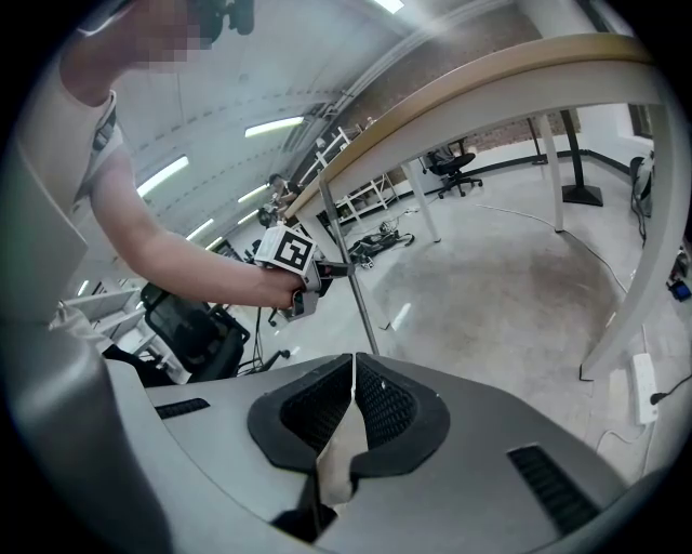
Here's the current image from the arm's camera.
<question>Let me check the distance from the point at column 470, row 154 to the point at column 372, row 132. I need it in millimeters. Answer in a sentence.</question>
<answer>The Euclidean distance from the point at column 470, row 154 to the point at column 372, row 132 measures 2346 millimeters.</answer>
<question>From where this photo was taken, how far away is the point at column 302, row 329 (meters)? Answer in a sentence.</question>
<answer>Relative to the camera, the point at column 302, row 329 sits at a depth of 1.312 meters.</answer>
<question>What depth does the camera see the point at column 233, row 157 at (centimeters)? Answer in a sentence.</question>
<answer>The camera sees the point at column 233, row 157 at a depth of 245.8 centimeters.</answer>
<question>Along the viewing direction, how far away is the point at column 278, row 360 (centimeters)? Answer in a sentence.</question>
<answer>The point at column 278, row 360 has a depth from the camera of 111.4 centimeters.</answer>
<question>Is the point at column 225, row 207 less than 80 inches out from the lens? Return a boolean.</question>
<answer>false</answer>
